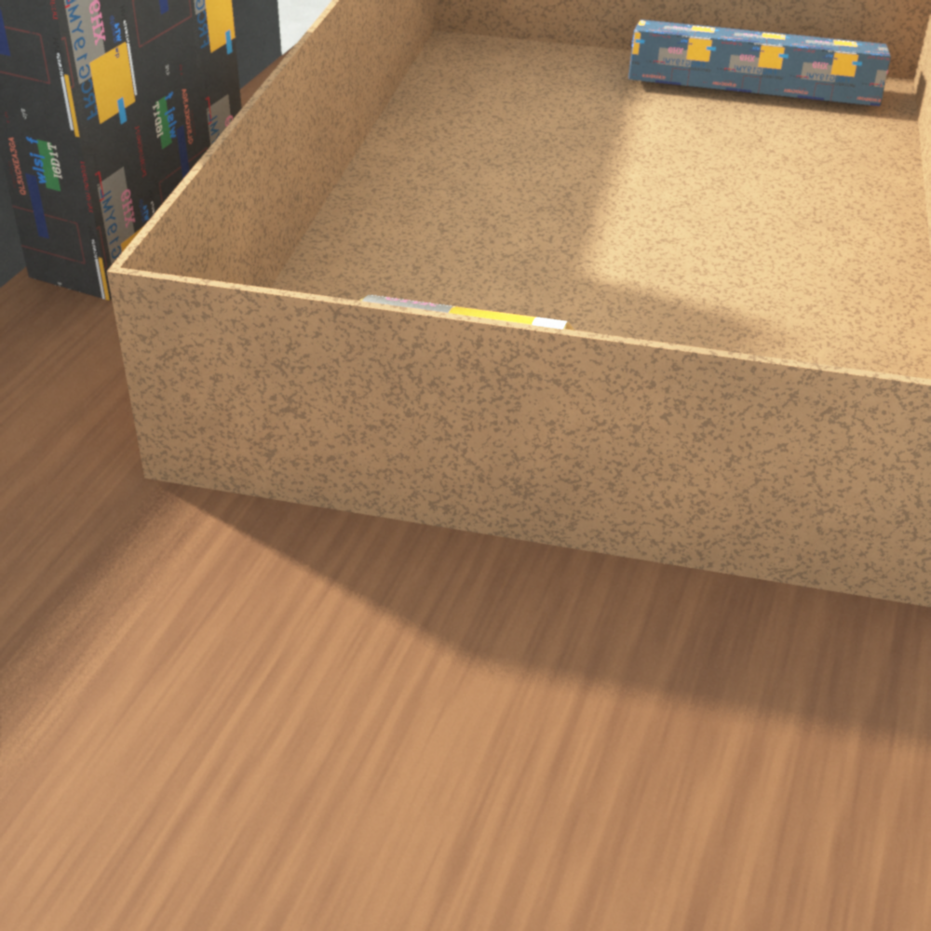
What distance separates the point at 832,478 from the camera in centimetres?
56.5

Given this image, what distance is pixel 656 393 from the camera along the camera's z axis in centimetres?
55.8

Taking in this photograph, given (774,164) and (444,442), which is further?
(774,164)

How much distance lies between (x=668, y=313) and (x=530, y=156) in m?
0.21

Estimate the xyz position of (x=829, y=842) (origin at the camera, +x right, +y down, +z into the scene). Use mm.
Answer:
(139, 144, 501)

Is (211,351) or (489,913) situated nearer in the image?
(489,913)

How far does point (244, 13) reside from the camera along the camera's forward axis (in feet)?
3.94

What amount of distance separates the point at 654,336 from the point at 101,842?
0.42 m

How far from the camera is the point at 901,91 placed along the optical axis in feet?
3.36

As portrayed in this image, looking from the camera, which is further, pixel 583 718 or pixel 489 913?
pixel 583 718

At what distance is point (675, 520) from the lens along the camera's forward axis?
0.60 m

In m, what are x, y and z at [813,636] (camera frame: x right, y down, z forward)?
(0.154, 0.076, 0.583)

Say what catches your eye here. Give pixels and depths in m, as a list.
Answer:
- box (760, 62): 0.987 m

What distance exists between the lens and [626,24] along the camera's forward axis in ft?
3.50

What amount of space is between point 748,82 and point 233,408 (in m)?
0.56

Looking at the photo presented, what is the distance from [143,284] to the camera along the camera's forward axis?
1.908 feet

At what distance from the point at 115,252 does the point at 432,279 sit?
18.8cm

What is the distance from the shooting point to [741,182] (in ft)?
2.97
